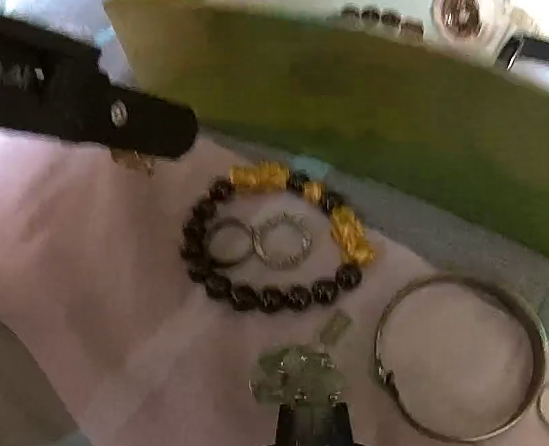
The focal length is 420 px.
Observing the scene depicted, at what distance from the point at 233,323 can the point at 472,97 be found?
0.106 meters

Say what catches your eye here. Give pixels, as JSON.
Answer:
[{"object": "black-and-gold bead bracelet", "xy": [277, 240]}, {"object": "silver bangle", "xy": [462, 359]}]

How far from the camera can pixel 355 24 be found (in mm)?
109

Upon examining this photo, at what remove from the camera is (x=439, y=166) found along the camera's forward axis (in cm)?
13.5

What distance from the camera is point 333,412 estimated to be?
0.107 metres

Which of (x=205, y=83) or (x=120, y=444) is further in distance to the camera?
(x=205, y=83)

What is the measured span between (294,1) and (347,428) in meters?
0.247

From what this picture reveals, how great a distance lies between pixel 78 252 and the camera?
0.555 ft

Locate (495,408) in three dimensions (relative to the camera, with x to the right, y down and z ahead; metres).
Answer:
(0.072, 0.058, 0.113)

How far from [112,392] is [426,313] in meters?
0.116

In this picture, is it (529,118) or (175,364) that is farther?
(175,364)

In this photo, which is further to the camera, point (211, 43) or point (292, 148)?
point (292, 148)

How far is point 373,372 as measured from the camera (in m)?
0.126

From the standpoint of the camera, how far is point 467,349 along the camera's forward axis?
0.125 m

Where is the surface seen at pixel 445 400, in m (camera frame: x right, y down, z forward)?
(0.055, 0.055, 0.118)

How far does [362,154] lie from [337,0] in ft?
0.481

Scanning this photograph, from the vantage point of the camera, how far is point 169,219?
0.556 feet

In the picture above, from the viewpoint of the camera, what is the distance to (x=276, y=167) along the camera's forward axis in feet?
0.554
